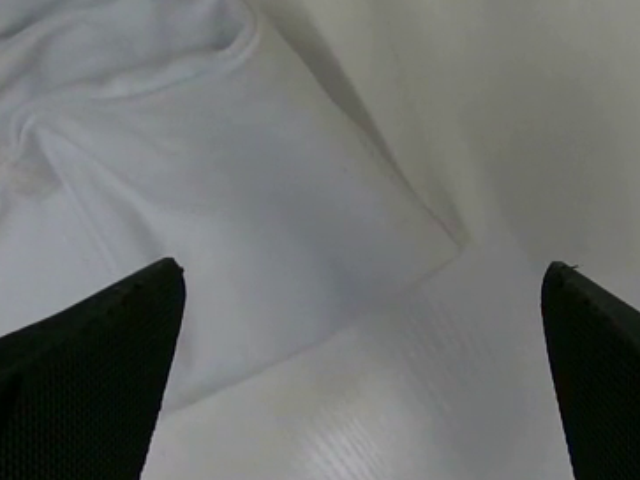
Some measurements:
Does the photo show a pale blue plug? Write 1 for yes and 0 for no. 0
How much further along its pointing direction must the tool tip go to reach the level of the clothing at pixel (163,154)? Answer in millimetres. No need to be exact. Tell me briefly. Looks like 82 millimetres.
